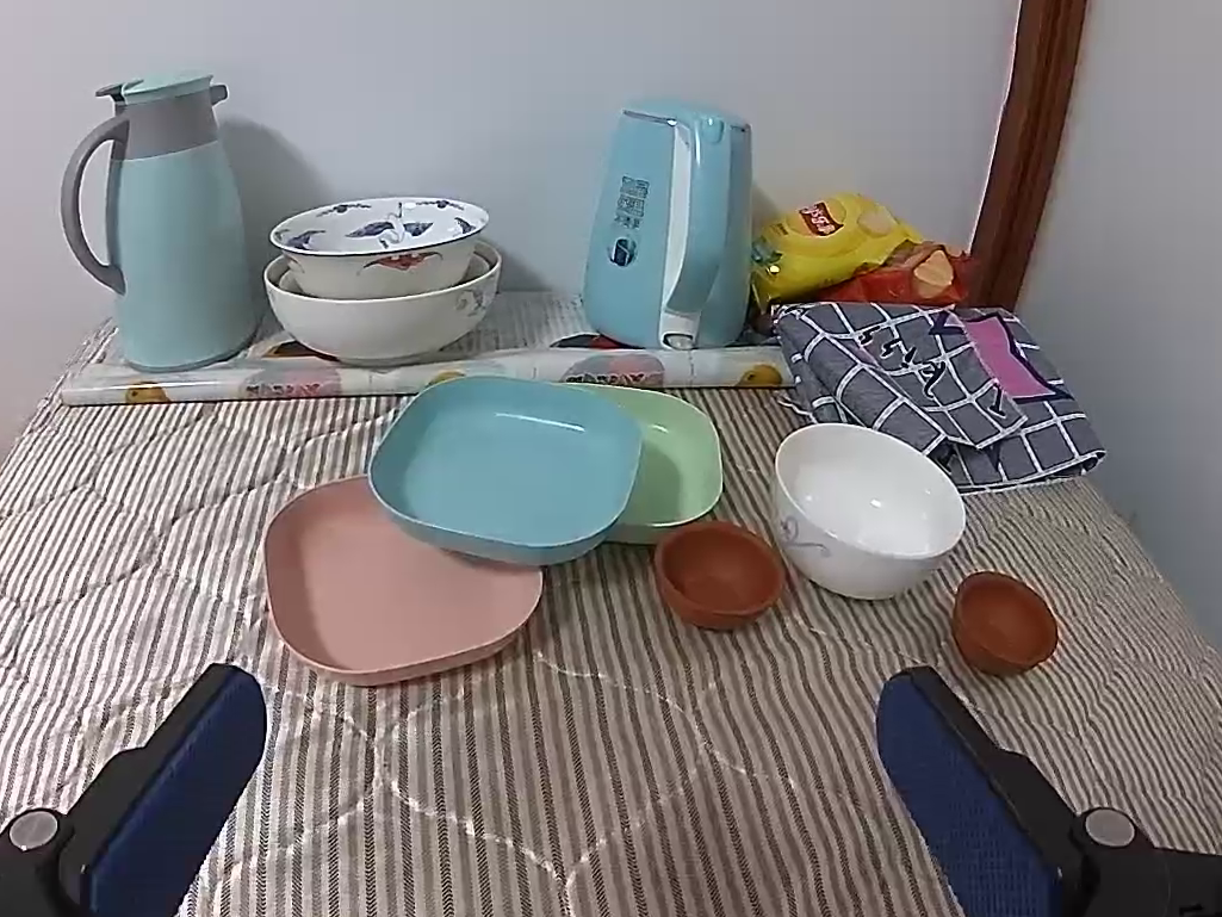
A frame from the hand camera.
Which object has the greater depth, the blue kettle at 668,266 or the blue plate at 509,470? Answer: blue kettle
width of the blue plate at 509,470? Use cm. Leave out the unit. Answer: 14.4
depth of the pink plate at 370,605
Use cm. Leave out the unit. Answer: 37.8
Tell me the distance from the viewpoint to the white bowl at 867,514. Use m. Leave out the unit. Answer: 0.438
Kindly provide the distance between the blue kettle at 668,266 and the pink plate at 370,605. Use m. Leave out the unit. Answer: 0.342
